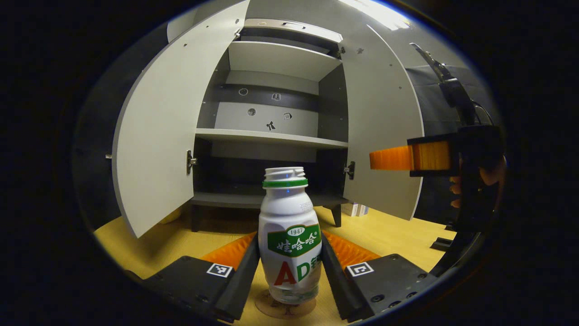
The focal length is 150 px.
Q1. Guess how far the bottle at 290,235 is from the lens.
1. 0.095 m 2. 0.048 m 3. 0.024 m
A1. 1

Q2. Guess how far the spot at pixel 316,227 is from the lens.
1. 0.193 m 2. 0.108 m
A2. 2

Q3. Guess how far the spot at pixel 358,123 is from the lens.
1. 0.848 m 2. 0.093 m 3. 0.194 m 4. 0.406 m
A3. 4

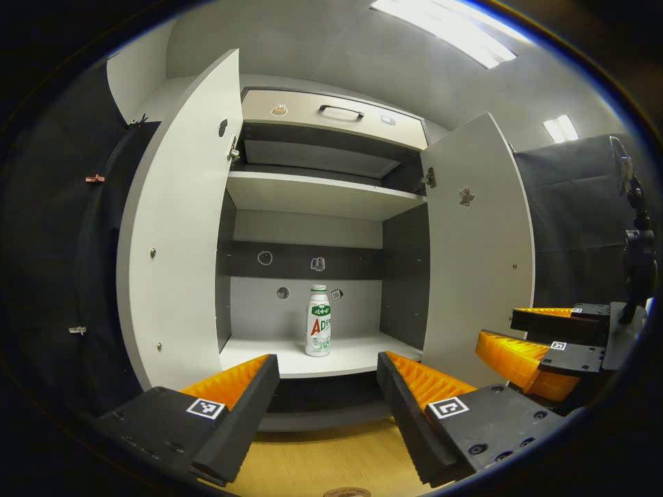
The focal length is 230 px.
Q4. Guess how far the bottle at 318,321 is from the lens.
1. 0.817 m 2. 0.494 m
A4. 2

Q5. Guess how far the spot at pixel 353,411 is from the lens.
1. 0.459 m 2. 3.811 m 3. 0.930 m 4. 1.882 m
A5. 1

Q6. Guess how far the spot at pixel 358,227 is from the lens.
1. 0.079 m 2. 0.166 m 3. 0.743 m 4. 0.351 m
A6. 3

